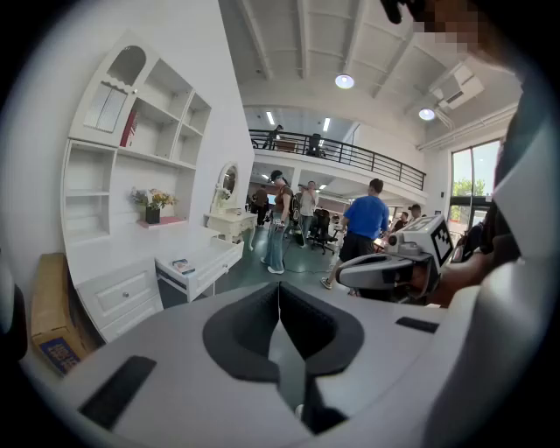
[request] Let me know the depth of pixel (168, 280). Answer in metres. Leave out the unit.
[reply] 0.52
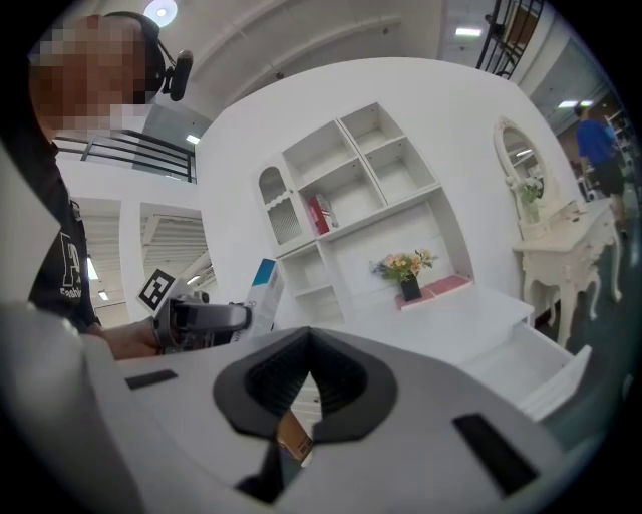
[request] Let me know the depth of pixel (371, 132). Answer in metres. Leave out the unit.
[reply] 0.87
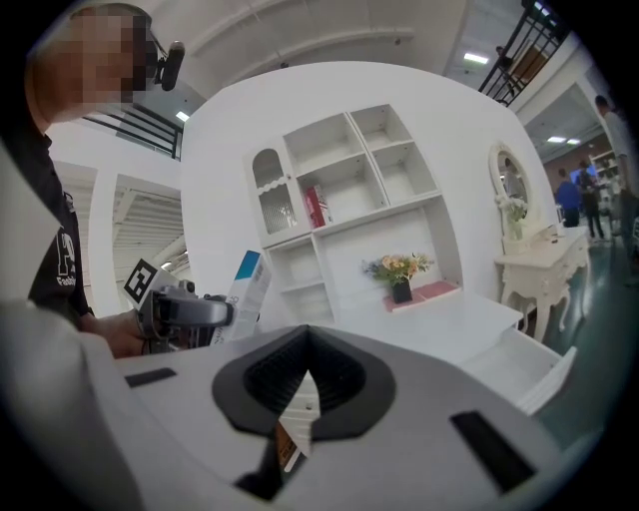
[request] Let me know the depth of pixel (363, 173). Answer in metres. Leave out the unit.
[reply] 0.84
